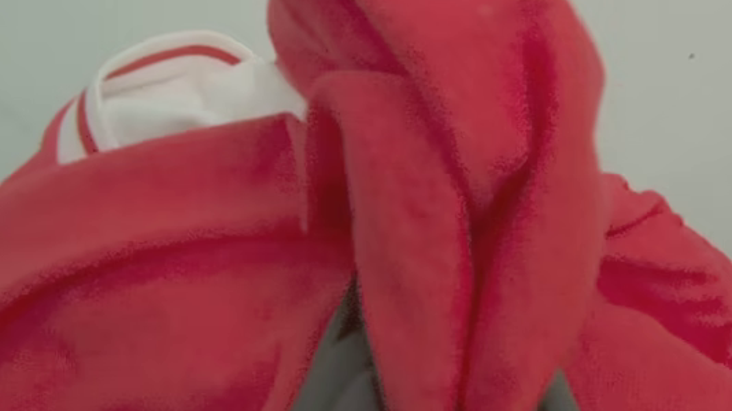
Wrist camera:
What's the extra depth of the point at x=724, y=100 beyond the point at x=230, y=14?
Answer: 3.6 inches
What's the extra depth of the point at x=688, y=180 beyond the point at x=39, y=65?
Answer: 5.0 inches
What's the extra depth of the point at x=710, y=115 beyond the point at x=11, y=48?
Answer: 4.1 inches
Estimate how far from the lens the point at x=731, y=48 is.
Answer: 20.3 inches
How far do you reckon the point at x=688, y=180 is from the point at x=724, y=100?
Answer: 3.0 inches
